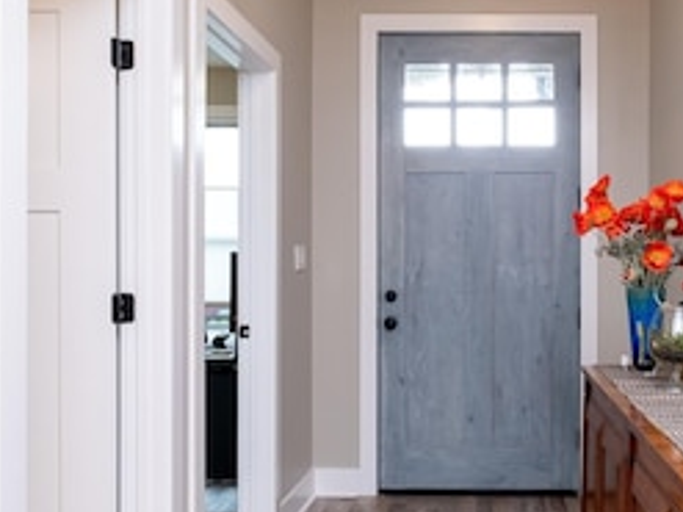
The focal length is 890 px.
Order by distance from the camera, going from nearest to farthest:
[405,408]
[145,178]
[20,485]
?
[20,485]
[145,178]
[405,408]

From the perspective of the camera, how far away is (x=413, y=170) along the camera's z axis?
4.49m

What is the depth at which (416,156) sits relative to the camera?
4493 millimetres

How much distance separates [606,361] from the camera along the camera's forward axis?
13.9 ft

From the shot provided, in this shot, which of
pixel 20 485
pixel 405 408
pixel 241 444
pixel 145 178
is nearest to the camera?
pixel 20 485

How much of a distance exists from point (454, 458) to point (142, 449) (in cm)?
223

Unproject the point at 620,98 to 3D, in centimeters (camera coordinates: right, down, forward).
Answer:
(139, -78, 433)

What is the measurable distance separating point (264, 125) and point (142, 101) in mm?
1262

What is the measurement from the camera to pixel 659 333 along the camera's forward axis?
7.85 ft

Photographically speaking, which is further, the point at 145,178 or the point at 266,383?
the point at 266,383

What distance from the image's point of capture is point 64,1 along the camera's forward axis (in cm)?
261

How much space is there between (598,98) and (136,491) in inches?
116

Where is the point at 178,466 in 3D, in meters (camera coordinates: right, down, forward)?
(-0.46, 0.62, 2.67)

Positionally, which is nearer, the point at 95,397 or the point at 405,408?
the point at 95,397

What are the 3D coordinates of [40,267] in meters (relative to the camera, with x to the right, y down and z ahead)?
(-0.82, 0.03, 2.60)

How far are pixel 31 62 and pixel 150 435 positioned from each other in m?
1.09

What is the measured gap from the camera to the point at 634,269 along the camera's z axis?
2588 mm

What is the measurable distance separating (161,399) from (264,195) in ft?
4.66

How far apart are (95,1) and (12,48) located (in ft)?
2.97

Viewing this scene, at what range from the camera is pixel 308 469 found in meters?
4.41

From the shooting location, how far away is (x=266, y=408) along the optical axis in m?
3.75

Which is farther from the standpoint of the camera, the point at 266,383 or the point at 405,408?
the point at 405,408

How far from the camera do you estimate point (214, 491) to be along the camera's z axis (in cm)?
479
